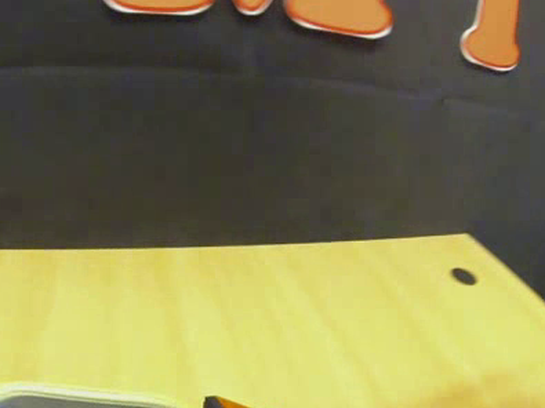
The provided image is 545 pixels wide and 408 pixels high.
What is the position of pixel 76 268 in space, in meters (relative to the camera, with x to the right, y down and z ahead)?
(-0.275, 0.106, 0.576)

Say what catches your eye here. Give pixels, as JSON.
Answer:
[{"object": "wooden table", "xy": [255, 319]}]

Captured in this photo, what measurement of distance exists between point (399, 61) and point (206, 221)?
0.40 metres

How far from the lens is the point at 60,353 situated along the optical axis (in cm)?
42.6

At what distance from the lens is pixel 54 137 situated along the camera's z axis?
51.3 centimetres

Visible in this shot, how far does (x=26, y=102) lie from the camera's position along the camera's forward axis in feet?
1.56

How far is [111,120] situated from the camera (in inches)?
20.15

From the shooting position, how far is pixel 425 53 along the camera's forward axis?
63.5cm

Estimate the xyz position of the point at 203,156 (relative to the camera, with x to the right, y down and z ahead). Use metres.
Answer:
(-0.090, -0.071, 0.579)

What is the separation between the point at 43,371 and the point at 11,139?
1.120 ft

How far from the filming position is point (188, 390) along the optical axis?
404 millimetres

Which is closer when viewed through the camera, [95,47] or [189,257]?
[95,47]

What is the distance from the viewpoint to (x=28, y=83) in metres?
0.46

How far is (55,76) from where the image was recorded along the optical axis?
462mm

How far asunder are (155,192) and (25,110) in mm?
216

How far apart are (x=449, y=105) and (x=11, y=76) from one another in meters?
0.68
